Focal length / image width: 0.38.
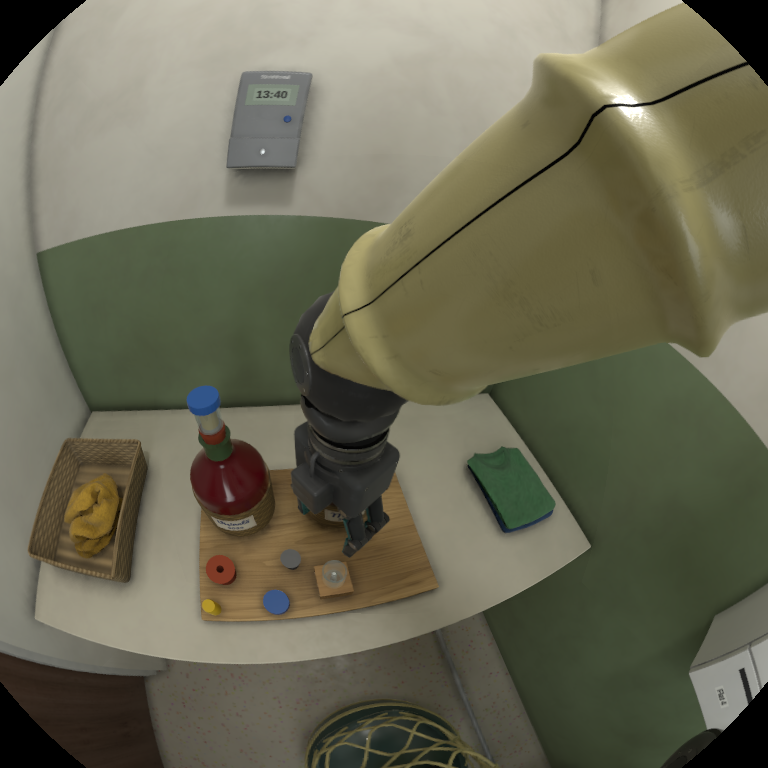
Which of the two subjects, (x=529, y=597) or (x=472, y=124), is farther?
(x=529, y=597)

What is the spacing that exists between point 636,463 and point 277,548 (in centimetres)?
83.0

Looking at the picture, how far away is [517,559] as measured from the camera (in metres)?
0.55

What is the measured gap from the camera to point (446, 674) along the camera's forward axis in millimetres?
778

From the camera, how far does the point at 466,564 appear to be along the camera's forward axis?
534 millimetres

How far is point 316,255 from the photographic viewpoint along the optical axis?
0.59m

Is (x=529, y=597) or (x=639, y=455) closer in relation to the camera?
(x=639, y=455)

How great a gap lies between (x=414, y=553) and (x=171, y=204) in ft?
2.89

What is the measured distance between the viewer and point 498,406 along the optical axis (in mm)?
1028

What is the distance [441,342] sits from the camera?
0.258 feet

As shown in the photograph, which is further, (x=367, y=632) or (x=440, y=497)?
(x=440, y=497)

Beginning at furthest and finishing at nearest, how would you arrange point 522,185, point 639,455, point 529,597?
point 529,597
point 639,455
point 522,185

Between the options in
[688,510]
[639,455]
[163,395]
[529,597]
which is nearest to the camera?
[688,510]

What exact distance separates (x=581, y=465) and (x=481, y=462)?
30.1cm

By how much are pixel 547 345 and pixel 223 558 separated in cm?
58.0

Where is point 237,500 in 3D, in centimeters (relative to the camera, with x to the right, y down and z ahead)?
(-23.7, 18.8, 40.7)

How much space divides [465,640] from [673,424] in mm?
1197

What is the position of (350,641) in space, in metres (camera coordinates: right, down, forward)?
(-0.060, 0.459, 0.377)

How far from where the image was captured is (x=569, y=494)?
2.302 feet

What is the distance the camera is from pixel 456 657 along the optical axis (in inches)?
33.28

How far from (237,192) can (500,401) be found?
3.356 feet

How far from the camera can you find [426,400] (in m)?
0.11

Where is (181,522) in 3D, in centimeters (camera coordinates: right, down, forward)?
(-43.5, 29.7, 47.4)
